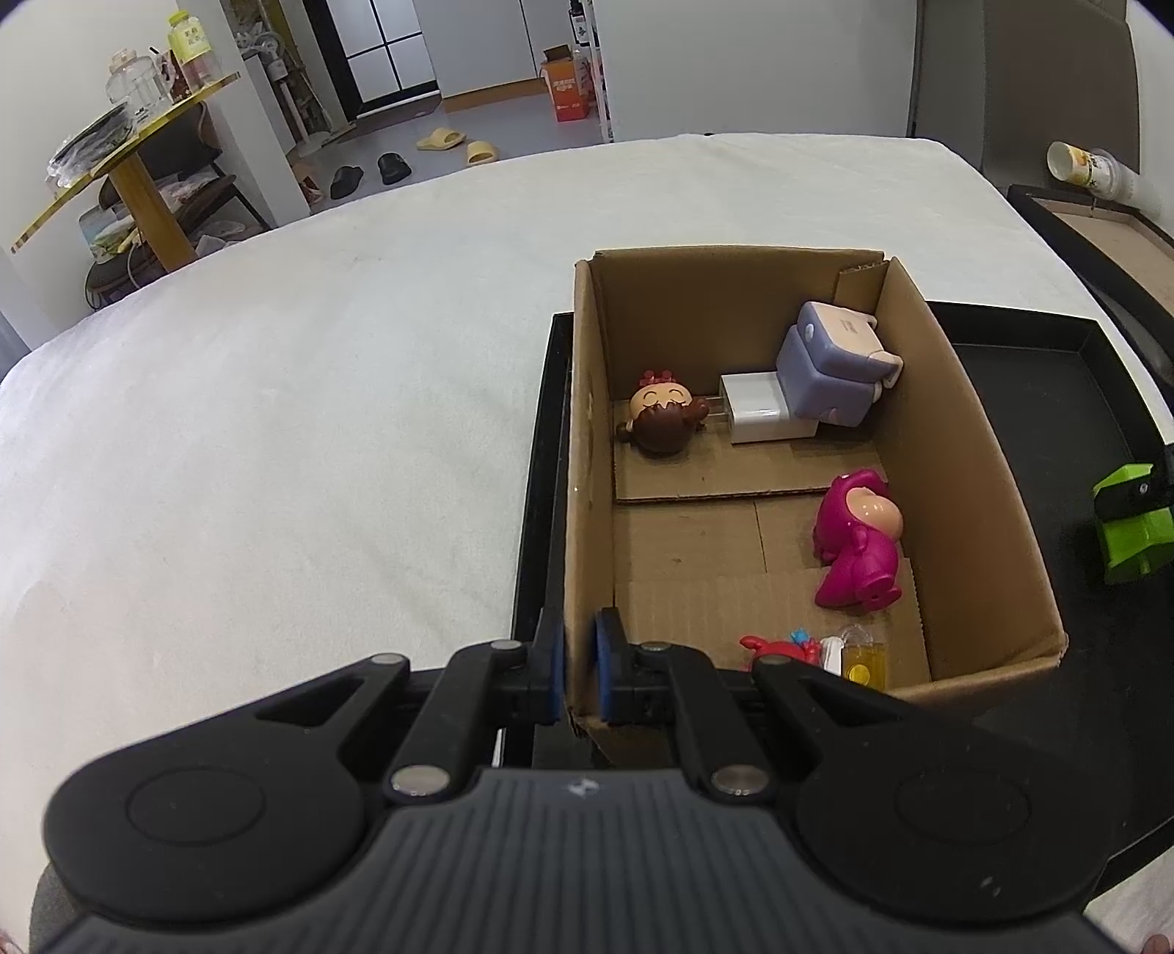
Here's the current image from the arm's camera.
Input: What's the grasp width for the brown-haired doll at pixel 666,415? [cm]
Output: 3.5 cm.
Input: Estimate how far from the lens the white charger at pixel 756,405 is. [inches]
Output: 10.1 in.
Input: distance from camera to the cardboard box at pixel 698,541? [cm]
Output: 24.8 cm.
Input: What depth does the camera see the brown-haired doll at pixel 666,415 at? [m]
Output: 0.256 m.
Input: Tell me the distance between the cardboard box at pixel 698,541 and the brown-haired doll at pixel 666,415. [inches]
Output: 2.4 in.
